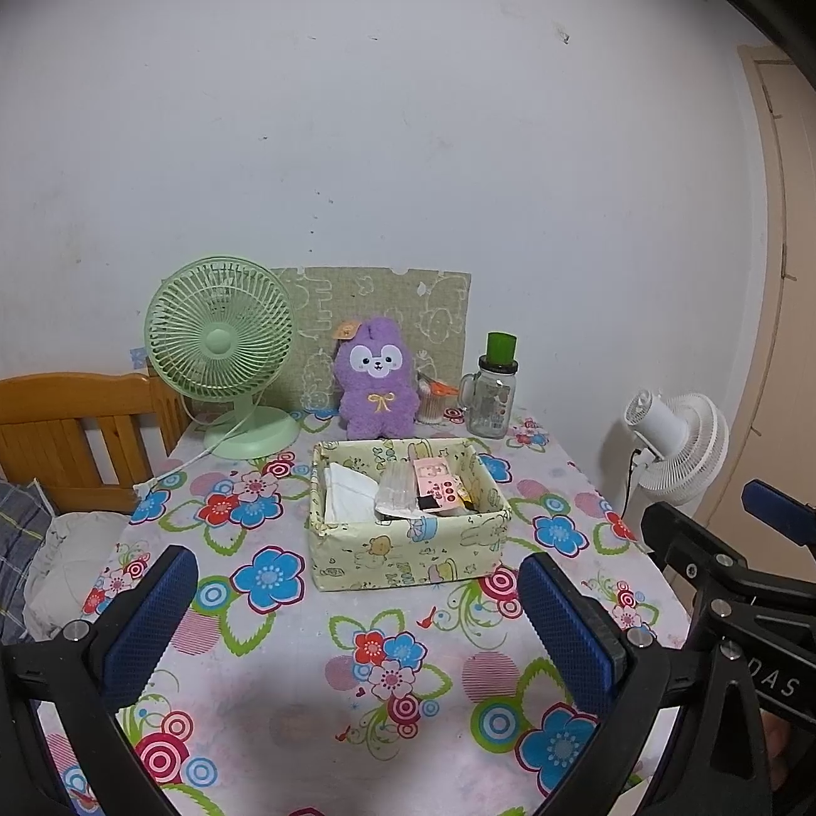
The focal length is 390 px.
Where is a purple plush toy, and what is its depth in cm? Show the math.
Location: (373, 366)
Edge pixels: (341, 384), (414, 374)
Size in the image = √((414 − 341)² + (384 − 374)²) = 74 px
Actual size ≈ 13.0 cm
Depth = focal length × actual size / size in the image = 390 × 13.0 / 74 = 68.5 cm
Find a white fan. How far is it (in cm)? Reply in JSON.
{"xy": [683, 432], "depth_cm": 64.7}
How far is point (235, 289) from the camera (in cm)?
46.1
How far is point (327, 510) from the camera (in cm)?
37.6
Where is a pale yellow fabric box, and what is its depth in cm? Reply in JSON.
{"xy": [436, 548], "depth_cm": 36.2}
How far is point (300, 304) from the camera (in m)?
0.69
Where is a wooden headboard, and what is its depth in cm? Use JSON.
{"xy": [31, 417], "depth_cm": 70.9}
